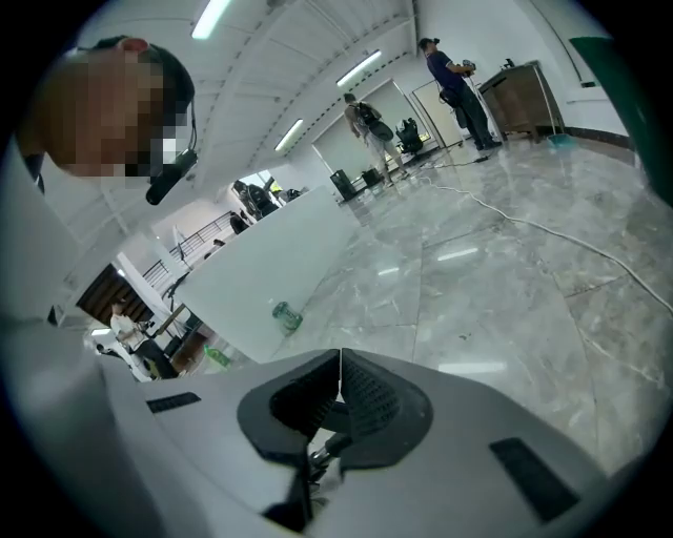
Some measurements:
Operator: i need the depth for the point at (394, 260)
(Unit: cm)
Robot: About 76.2 centimeters
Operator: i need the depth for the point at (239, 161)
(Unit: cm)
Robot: About 345.7 centimeters
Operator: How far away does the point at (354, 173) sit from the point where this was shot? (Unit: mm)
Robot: About 5233 millimeters
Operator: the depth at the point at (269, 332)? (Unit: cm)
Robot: About 77.9 centimeters
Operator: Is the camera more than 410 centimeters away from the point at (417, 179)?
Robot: No
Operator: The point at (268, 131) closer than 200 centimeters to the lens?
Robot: No
